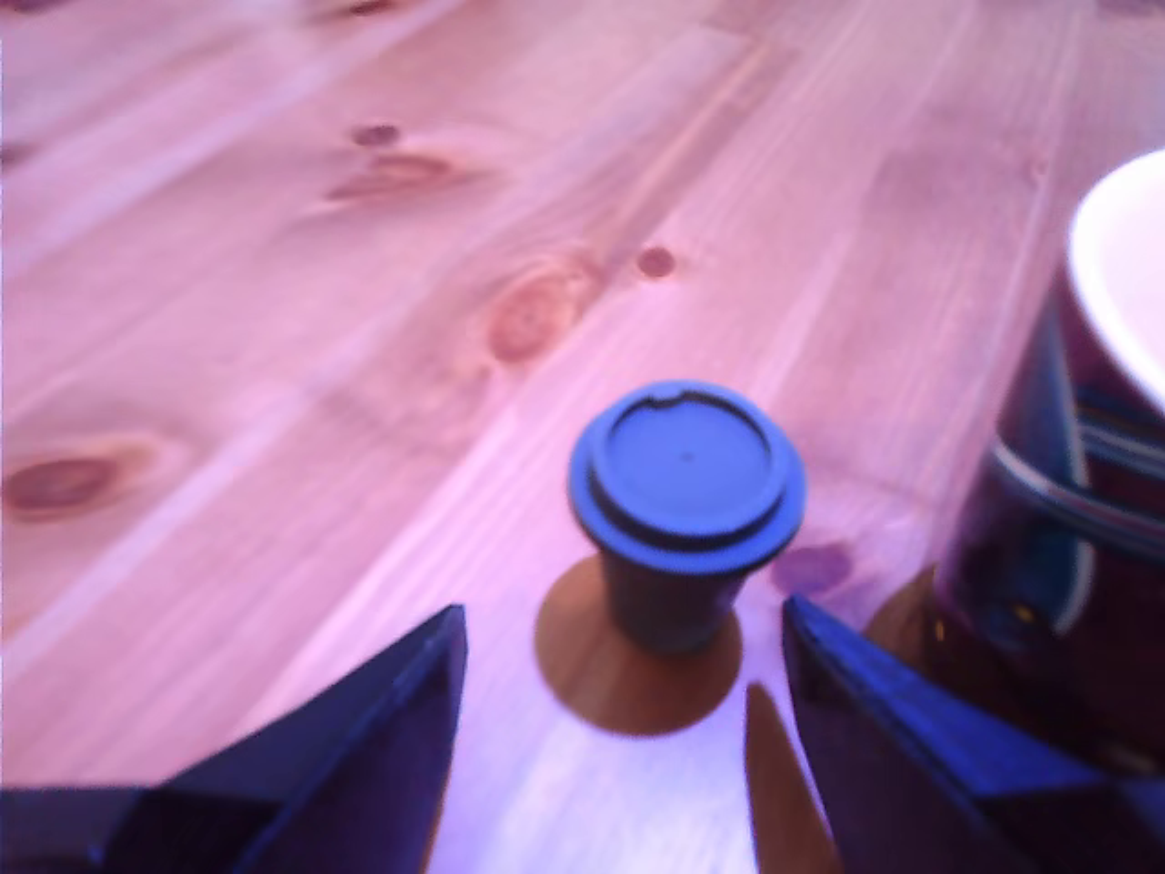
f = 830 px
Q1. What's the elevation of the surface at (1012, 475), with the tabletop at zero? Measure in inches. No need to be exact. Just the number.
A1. 2

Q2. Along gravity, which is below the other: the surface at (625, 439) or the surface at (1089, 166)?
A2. surface at (1089, 166)

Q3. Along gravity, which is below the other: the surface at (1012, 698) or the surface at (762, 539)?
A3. surface at (1012, 698)

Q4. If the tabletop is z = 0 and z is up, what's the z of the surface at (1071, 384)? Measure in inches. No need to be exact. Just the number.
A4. 3

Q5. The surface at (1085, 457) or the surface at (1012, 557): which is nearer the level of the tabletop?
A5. surface at (1012, 557)

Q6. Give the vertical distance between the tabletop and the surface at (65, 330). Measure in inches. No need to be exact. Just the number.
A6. 0

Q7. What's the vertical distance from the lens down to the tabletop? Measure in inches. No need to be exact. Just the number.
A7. 5

